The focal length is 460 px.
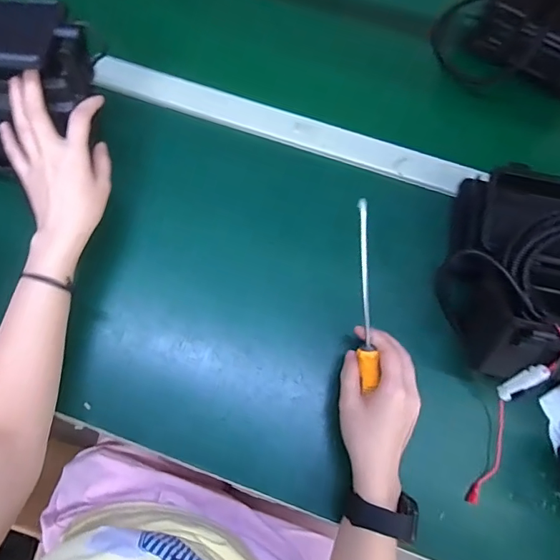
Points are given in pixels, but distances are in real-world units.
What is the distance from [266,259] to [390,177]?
0.171 meters

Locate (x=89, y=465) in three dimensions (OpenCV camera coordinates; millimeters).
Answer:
(-258, 251, 575)

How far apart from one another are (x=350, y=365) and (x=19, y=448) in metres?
0.318

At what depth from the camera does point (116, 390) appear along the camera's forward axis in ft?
1.551

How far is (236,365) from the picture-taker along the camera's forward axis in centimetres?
49.7

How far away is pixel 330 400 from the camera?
0.499 metres

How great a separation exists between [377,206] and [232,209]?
0.568 ft

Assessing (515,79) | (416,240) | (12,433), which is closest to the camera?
(12,433)

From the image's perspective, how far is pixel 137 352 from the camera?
0.488 metres

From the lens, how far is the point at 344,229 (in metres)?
0.558

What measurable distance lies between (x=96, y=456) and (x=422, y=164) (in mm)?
571

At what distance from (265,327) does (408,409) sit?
178 mm

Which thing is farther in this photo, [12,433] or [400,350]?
[400,350]

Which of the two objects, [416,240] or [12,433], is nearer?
[12,433]

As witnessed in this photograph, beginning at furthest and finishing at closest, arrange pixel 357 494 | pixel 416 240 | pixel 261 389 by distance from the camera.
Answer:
1. pixel 416 240
2. pixel 261 389
3. pixel 357 494

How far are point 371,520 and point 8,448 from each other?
1.067ft

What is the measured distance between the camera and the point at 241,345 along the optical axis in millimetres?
511

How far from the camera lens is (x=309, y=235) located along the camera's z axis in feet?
1.858

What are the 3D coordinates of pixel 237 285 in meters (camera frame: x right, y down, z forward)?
(-0.058, 0.008, 0.567)

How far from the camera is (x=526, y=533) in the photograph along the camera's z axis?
19.15 inches

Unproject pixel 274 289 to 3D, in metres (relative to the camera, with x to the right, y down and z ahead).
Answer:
(-0.011, 0.013, 0.564)

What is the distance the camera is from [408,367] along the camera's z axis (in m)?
0.457
